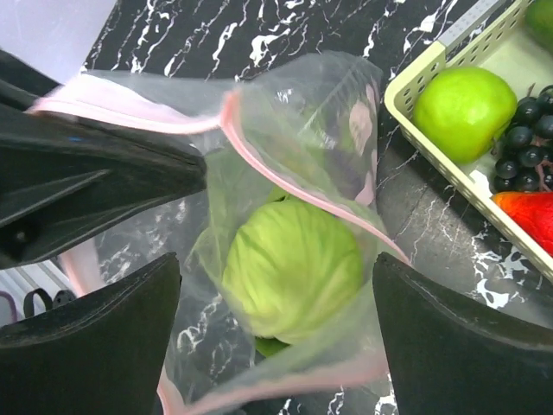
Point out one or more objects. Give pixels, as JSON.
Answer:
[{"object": "pale green cabbage", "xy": [291, 268]}]

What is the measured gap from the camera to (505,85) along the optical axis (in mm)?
288

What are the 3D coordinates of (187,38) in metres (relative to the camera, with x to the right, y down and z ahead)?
(-0.116, -0.221, 0.492)

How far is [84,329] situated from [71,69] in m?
0.60

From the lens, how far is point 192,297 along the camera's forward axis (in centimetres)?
43.7

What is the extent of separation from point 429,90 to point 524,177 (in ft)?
0.35

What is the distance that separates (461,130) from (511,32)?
13.3cm

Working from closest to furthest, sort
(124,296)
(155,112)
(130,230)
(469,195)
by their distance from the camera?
(124,296) < (155,112) < (469,195) < (130,230)

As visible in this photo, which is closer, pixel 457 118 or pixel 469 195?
pixel 457 118

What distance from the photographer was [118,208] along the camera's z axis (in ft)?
0.50

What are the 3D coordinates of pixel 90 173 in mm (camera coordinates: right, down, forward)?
(-67, -12, 136)

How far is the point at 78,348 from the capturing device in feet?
0.24

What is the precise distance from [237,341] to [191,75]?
0.33m

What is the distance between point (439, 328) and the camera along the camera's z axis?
0.09 metres

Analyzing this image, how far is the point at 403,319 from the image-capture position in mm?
110

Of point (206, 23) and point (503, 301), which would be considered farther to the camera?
point (206, 23)

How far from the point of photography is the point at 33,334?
2.74 inches

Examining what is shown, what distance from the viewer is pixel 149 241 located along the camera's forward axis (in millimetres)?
467
